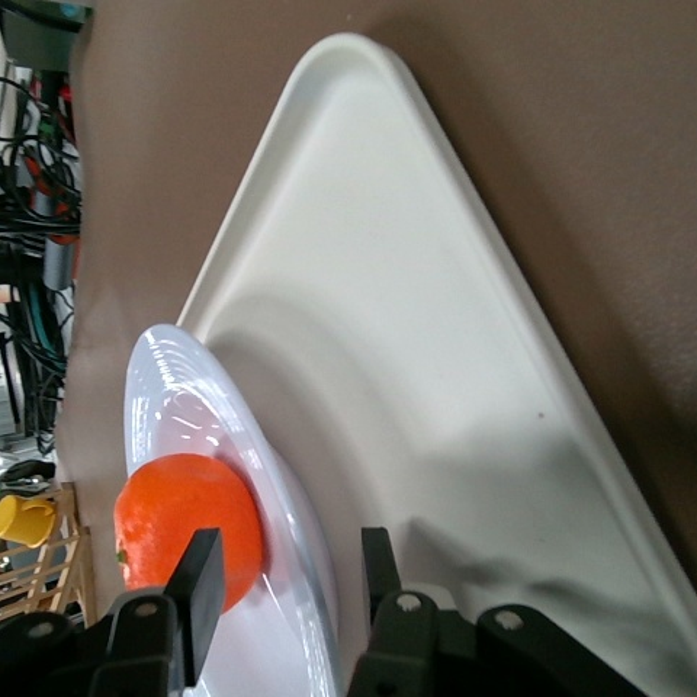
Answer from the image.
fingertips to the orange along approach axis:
4.6 cm.
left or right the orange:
Left.
